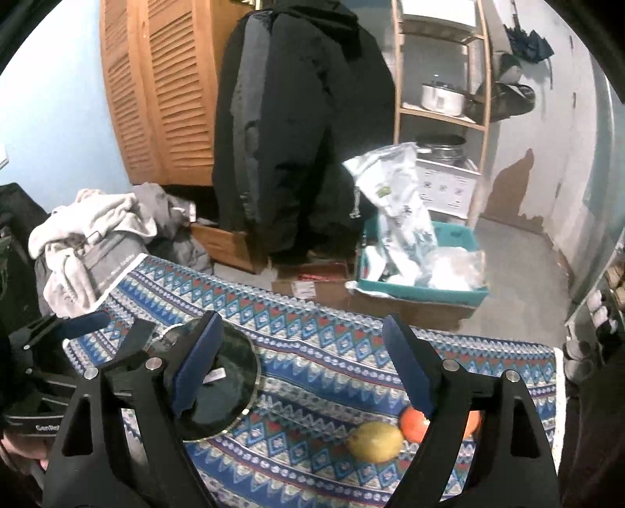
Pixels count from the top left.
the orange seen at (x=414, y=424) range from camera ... 248 mm.
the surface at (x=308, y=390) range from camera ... 337 mm.
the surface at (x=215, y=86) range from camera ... 562 mm.
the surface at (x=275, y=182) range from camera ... 565 mm.
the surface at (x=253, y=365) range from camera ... 349 mm.
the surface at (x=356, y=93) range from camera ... 509 mm.
